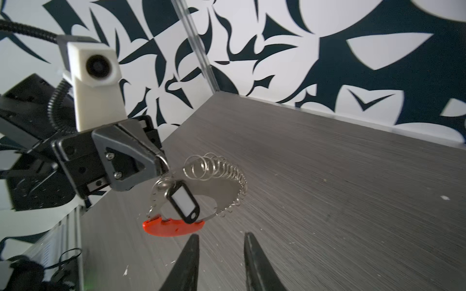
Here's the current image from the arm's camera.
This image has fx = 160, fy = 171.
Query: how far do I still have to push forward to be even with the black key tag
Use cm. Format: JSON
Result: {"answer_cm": 5.4}
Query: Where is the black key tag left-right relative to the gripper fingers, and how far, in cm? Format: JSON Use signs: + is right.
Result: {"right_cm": -3.7}
